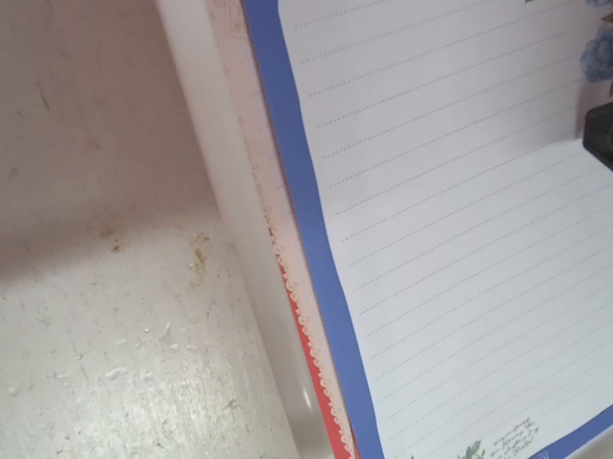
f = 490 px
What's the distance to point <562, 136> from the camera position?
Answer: 214 mm
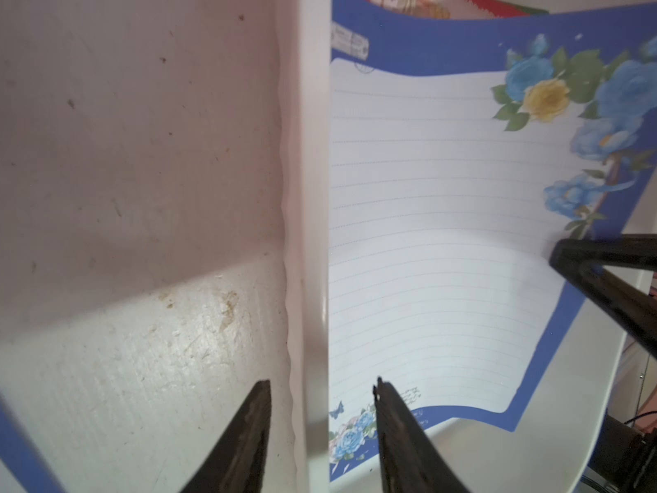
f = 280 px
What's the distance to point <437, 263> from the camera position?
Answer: 167 mm
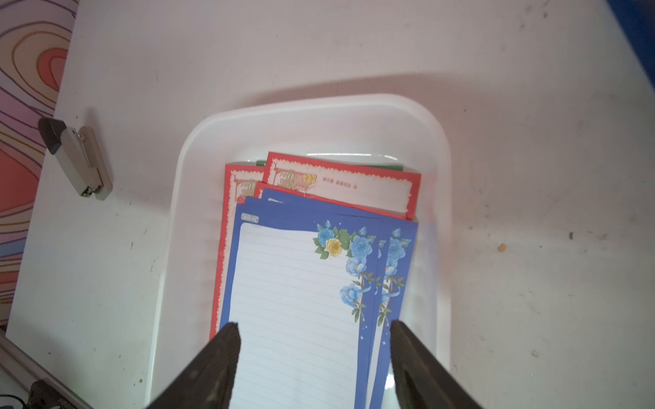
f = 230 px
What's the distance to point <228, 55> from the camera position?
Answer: 336 mm
